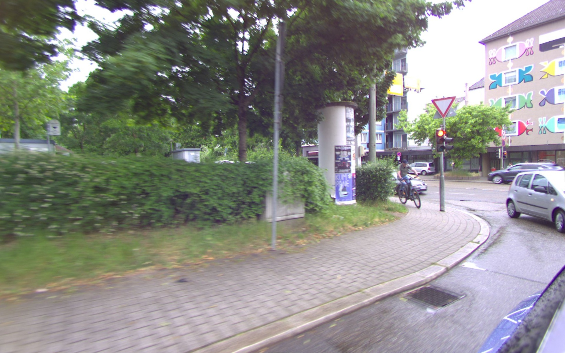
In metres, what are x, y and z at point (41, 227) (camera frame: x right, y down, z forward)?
(-3.81, 0.83, 4.68)

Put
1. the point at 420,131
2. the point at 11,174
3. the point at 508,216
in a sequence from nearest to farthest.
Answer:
the point at 11,174, the point at 508,216, the point at 420,131

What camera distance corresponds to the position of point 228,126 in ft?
32.9

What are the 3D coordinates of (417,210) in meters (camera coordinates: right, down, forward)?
(4.92, 1.27, 10.38)

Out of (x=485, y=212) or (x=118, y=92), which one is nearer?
(x=118, y=92)

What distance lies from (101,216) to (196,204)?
1.67 meters

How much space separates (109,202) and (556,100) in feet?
133

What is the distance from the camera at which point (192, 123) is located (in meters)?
9.92

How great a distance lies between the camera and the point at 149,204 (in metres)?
5.44

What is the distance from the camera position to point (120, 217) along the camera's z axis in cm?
538

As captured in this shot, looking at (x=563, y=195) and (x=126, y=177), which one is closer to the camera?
(x=126, y=177)

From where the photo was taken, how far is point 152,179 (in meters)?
5.54

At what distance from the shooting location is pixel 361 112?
1268 centimetres

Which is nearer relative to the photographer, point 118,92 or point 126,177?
point 126,177

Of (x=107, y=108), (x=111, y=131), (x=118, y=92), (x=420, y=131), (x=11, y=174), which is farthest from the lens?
(x=420, y=131)

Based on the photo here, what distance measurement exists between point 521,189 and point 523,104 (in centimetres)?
3039

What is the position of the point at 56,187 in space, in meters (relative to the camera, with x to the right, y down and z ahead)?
(-3.52, 0.22, 4.62)

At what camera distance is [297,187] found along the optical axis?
6.77 meters

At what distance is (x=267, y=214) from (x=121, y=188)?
290 cm

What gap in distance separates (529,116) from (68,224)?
41.2 metres

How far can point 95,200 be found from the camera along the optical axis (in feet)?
16.5

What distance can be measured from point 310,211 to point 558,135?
3578 cm

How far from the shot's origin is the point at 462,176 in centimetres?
2976
